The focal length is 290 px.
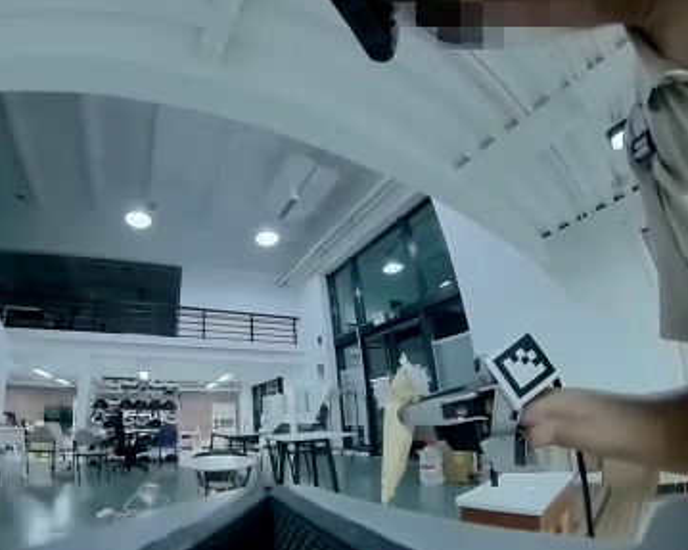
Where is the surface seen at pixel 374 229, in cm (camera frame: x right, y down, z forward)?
(65.0, -96.9, 637.2)

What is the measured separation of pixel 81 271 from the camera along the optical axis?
17.982 feet

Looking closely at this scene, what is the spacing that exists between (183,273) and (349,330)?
4.453m

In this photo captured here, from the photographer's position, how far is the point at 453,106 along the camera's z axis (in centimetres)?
186.3

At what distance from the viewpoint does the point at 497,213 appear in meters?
2.680

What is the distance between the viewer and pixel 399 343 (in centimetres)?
568.0

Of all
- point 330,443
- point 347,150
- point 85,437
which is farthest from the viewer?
point 85,437

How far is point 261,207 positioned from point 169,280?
315.2 cm

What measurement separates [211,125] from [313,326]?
5180mm

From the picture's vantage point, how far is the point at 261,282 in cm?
796.4

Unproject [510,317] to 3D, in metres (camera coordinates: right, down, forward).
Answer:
(2.218, 0.467, 3.769)

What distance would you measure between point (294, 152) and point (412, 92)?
179.34 inches

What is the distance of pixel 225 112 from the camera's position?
1.354 metres

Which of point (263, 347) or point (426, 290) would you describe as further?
point (263, 347)

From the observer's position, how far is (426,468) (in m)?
3.117

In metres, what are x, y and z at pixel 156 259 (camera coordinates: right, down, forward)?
(-4.563, -0.575, 6.266)

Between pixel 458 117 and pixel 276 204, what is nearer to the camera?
pixel 458 117

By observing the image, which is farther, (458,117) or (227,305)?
(227,305)

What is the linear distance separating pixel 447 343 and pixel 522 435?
485.6 centimetres

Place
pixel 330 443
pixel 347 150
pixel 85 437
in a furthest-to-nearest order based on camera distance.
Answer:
1. pixel 85 437
2. pixel 330 443
3. pixel 347 150

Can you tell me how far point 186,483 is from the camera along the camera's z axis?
113.22 inches

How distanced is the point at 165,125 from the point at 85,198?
303.1 centimetres

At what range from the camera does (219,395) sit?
7.805m
